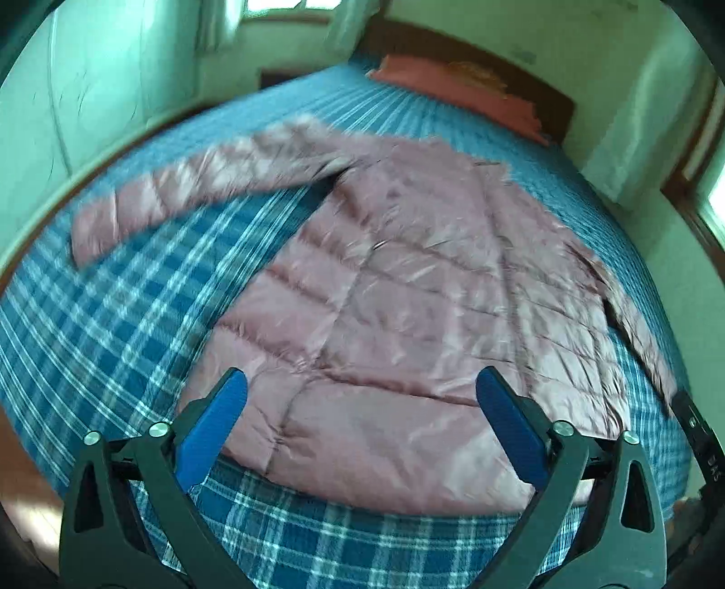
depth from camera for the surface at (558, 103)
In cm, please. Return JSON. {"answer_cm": 111.5}
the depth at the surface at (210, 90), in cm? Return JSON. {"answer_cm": 153.3}
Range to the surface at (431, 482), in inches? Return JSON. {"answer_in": 5.2}
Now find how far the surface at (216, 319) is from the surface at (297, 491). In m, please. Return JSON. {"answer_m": 0.154}
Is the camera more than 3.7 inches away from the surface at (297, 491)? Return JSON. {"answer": true}
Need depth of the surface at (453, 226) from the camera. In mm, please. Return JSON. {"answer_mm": 342}
